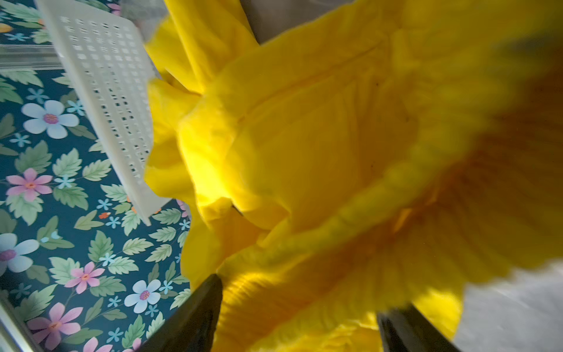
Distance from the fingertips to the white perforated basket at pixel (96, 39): 416 millimeters.
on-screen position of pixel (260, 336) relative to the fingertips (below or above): Below.
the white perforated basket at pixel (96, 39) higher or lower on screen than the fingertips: Higher.
